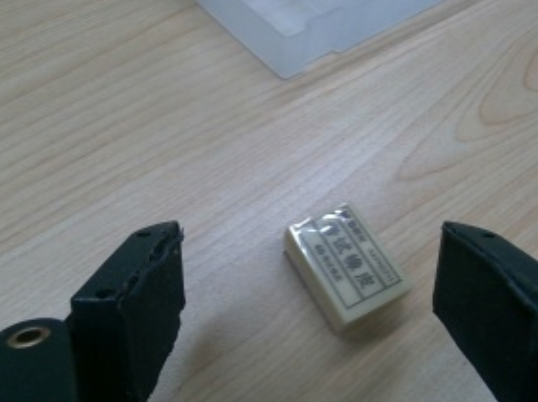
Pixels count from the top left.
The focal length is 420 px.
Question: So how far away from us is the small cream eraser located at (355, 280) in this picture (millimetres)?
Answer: around 116 millimetres

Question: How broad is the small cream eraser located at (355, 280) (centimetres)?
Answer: around 2.4 centimetres

